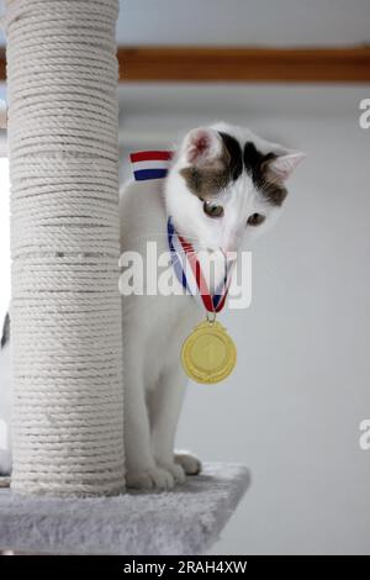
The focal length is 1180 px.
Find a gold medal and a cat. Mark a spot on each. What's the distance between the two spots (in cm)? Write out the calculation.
Gold medal: at (209, 353), depth ≈ 89.0 cm
Cat: at (157, 326), depth ≈ 91.5 cm
Offset across the image ≈ 4.4 cm
Depth offset = 91.5 - 89.0 = 2.5 cm
Straight-line distance = √(offset across the image² + depth offset²) = √(4.4² + 2.5²) = 5.1 cm
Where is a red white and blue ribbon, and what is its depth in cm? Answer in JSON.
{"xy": [195, 272], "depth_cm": 90.3}
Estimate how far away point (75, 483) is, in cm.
84.0
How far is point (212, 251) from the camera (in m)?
0.892
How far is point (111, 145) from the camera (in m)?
0.873
